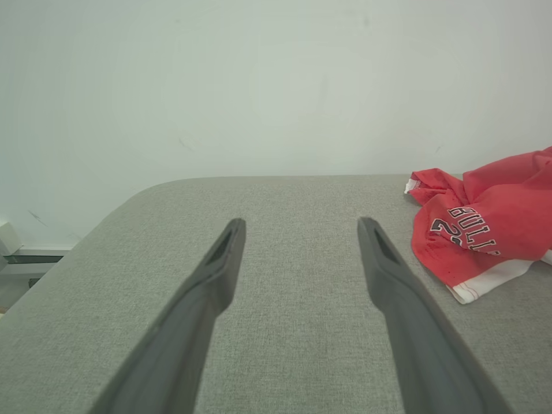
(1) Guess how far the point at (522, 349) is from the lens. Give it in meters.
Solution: 0.196 m
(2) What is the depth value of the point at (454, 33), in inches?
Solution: 20.8 in
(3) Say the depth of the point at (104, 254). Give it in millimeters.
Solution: 356 mm
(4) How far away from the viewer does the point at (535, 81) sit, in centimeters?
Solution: 54.4 cm
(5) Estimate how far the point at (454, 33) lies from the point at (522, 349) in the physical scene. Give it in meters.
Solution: 0.583 m
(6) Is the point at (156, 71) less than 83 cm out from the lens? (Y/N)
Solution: Y
